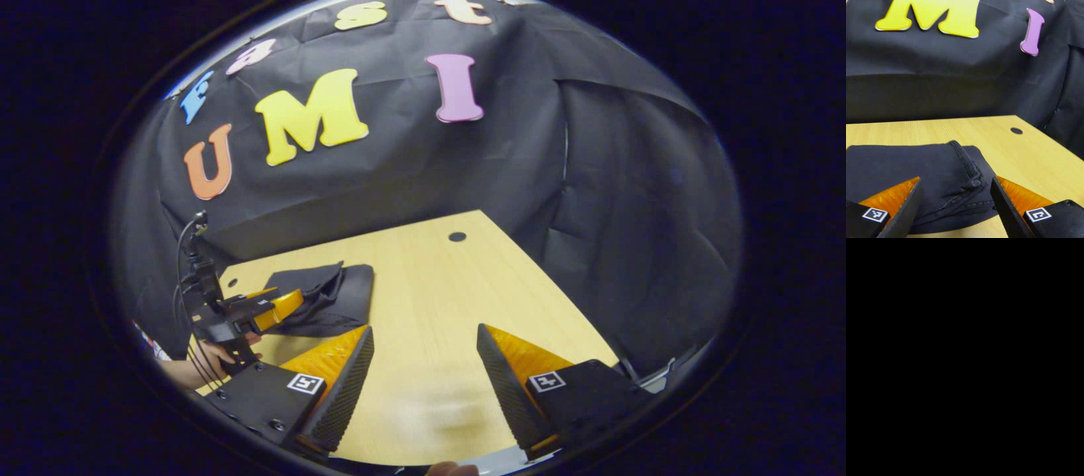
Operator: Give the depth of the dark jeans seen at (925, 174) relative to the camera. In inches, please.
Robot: 9.5 inches
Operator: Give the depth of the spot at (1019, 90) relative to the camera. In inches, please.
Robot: 23.8 inches
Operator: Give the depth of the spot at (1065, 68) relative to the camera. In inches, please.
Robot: 25.3 inches
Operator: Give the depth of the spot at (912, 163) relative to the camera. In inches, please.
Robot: 10.3 inches
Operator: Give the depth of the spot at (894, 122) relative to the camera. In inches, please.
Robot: 16.2 inches
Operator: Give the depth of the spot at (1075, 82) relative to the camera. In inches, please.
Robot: 24.4 inches
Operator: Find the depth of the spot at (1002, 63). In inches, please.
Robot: 18.9 inches
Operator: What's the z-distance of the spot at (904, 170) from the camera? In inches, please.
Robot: 9.4 inches
